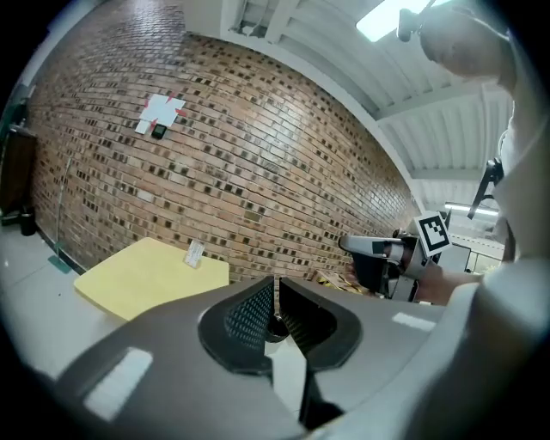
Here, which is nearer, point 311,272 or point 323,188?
point 323,188

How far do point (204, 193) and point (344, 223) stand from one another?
4.069 feet

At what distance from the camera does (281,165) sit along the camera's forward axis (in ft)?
2.948

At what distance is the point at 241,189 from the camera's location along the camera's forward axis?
835 mm

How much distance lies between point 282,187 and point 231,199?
1.207ft

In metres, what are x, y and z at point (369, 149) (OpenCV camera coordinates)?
(1.058, -0.772, 1.189)

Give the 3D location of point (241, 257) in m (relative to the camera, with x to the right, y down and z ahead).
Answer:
(-0.251, 0.299, 0.907)

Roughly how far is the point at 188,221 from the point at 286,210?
68.8 cm

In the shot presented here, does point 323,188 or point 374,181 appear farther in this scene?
point 374,181

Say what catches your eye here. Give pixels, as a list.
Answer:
- table [141,275]

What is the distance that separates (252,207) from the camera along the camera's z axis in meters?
0.877

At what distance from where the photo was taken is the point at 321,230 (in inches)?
43.76

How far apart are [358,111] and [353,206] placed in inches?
42.58

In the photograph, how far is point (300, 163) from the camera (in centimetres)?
94.5

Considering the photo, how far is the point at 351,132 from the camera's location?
3.520ft

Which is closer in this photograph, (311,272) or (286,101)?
(286,101)

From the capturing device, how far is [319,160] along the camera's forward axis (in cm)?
99.6

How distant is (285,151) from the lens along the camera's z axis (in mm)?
891
